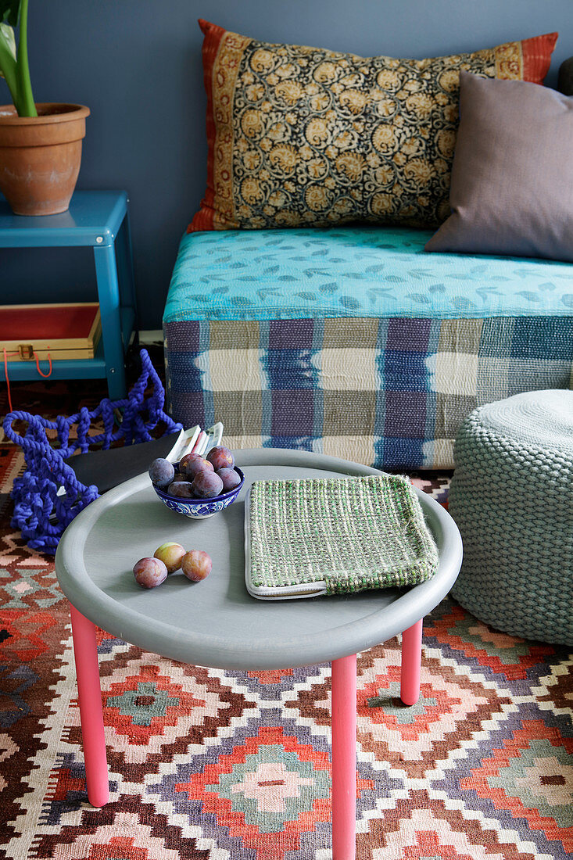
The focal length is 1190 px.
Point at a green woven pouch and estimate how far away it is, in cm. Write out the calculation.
Location: (336, 536)
Opposite edges: (248, 539), (429, 533)
Size in the image = √((429 - 248)² + (539 - 533)²) = 181 px
True size ≈ 25.4 cm
Distance from the camera = focal length · true size / size in the image = 1190 · 25.4 / 181 = 167.0 cm
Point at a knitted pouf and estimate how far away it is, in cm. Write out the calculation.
Location: (516, 514)
Opposite edges: (516, 394), (520, 635)
Size in the image = √((520 - 516)² + (635 - 394)²) = 241 px
True size ≈ 41.0 cm
Distance from the camera = focal length · true size / size in the image = 1190 · 41.0 / 241 = 202.4 cm
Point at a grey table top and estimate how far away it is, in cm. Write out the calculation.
Location: (224, 593)
Opposite edges: (56, 565), (442, 596)
Size in the image = √((442 - 56)² + (596 - 565)²) = 387 px
True size ≈ 52.0 cm
Distance from the camera = focal length · true size / size in the image = 1190 · 52.0 / 387 = 159.9 cm
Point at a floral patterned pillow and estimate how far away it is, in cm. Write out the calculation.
Location: (337, 131)
Opposite edges: (208, 155), (541, 80)
Size in the image = √((541 - 208)² + (155 - 80)²) = 341 px
True size ≈ 83.8 cm
Distance from the camera = focal length · true size / size in the image = 1190 · 83.8 / 341 = 292.4 cm
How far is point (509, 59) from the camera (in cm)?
293.7
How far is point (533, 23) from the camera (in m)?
3.096
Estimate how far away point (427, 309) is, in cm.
245.8
